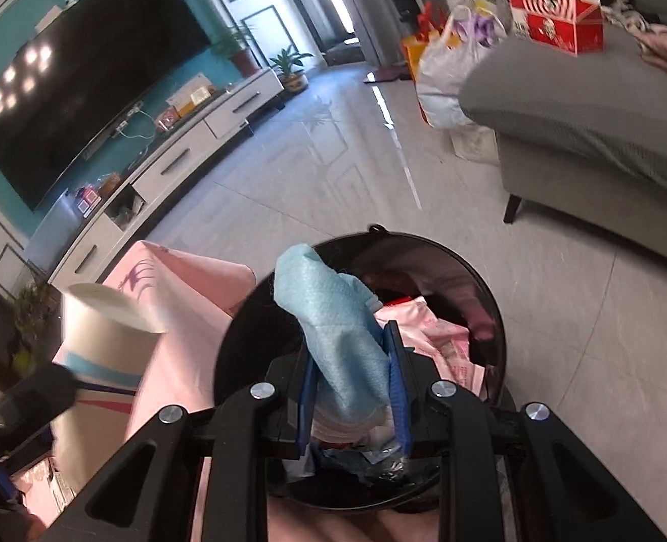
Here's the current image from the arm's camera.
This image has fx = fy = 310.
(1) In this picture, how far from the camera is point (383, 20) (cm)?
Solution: 151.5 cm.
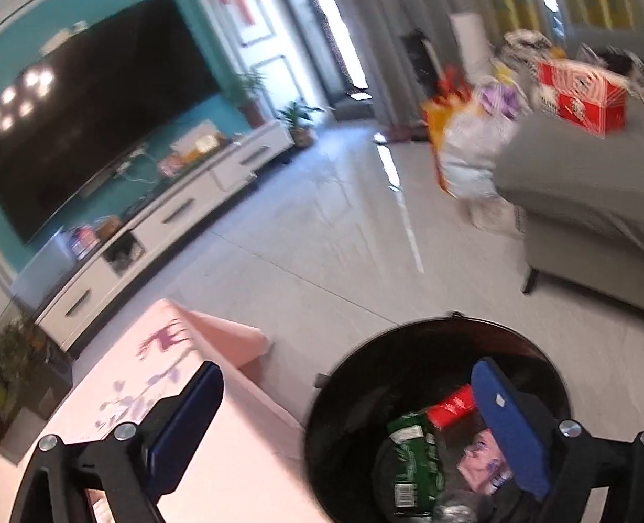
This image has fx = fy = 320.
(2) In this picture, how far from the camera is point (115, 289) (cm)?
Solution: 164.1 cm.
